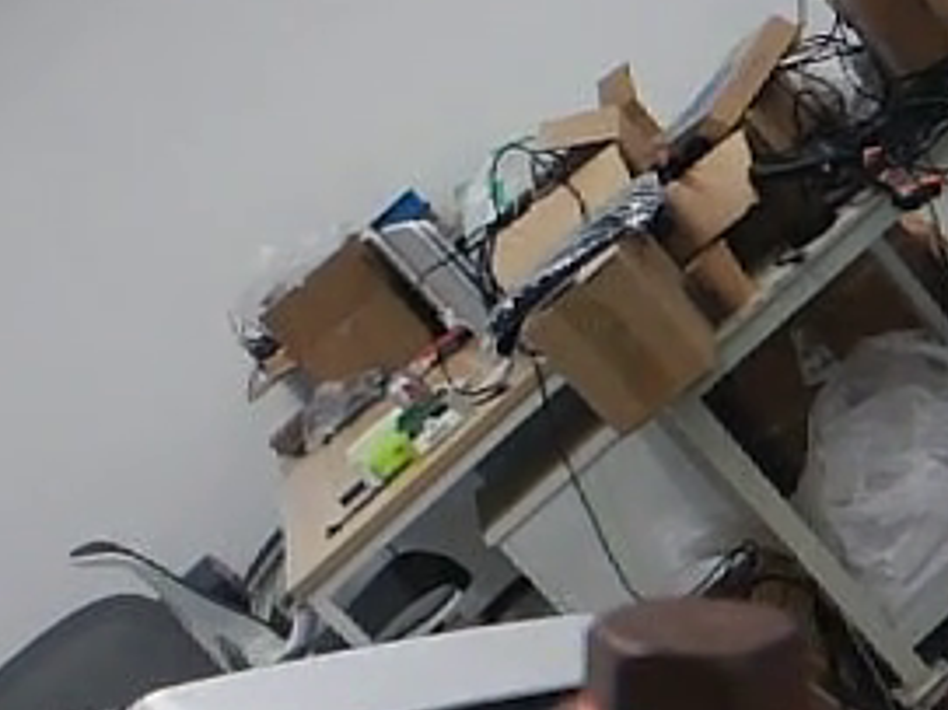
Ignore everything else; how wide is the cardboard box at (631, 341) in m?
0.22 metres.
